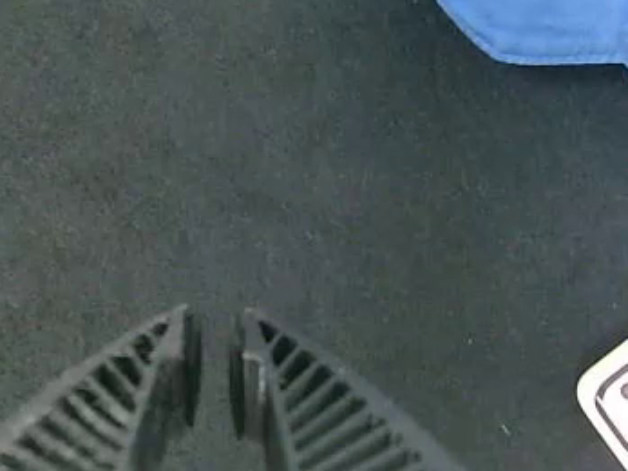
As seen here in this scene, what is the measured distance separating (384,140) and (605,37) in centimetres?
6.7

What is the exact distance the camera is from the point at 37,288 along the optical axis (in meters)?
0.240

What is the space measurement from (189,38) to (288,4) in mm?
33

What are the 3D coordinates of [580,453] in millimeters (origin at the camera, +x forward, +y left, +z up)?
(250, -78, -64)

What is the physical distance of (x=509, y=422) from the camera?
0.818 ft

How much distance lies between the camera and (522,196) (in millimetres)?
253

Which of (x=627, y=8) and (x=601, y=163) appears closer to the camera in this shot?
(x=627, y=8)

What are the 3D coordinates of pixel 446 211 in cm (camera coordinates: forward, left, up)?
(25.1, -4.0, 0.7)

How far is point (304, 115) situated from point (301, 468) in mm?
164

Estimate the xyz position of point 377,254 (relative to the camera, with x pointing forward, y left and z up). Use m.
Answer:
(0.249, -0.019, -0.006)

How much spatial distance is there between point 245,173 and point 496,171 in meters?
0.077

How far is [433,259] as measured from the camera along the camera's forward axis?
25.0 cm

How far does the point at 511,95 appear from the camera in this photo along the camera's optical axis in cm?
25.5

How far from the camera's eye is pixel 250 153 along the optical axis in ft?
0.811

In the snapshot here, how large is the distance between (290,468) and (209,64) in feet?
0.566

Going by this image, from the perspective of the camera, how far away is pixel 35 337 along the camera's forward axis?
0.239m

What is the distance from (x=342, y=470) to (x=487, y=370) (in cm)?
16.0

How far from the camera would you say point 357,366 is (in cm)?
24.7

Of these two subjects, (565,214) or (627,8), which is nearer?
(627,8)

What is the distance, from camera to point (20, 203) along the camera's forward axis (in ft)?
0.789
